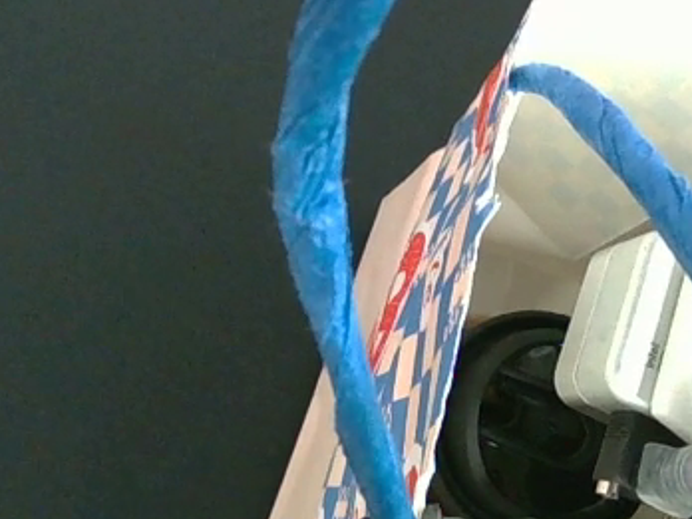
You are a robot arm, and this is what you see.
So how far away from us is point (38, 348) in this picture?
35.4 centimeters
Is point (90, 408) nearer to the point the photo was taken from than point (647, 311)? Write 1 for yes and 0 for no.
0
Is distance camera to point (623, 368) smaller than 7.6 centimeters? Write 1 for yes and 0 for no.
0
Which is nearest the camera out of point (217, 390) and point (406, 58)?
point (217, 390)
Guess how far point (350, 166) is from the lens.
41.1 centimeters
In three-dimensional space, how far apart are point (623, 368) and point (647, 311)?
1.4 centimeters
